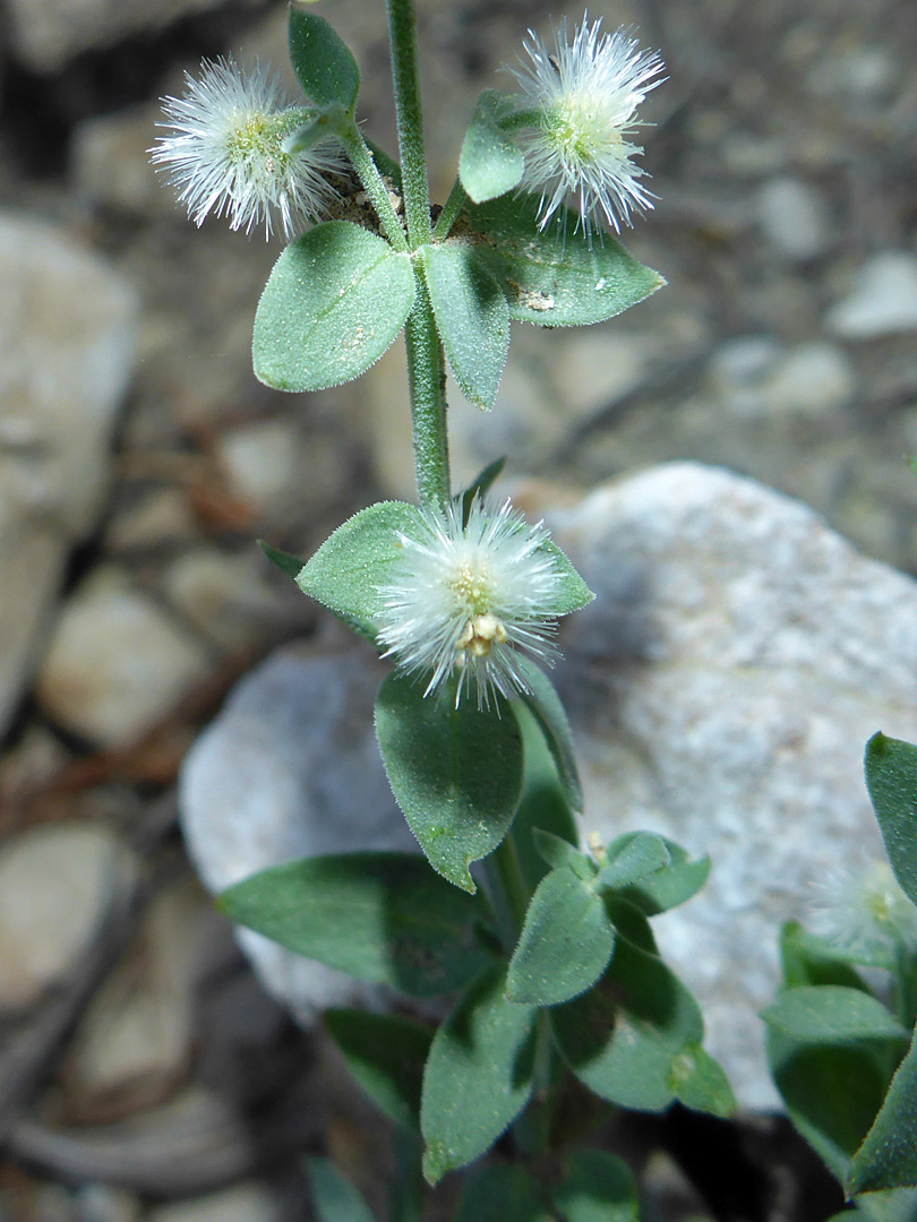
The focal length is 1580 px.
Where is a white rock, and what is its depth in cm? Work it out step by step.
Location: (290, 794)
Edge pixels: (297, 652), (297, 1018)
Size in pixels = 1018 - 652 = 366 px
True size ≈ 1.8 cm
Depth = focal length * true size / size in pixels = 1580 * 1.8 / 366 = 7.8 cm
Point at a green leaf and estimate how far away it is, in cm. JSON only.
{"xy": [366, 919], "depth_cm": 5.8}
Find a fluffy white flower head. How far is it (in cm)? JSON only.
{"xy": [585, 122], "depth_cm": 4.5}
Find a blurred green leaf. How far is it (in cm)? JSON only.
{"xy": [560, 943], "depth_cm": 4.8}
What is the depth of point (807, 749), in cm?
6.6
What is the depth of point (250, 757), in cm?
8.0
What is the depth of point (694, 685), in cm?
7.0
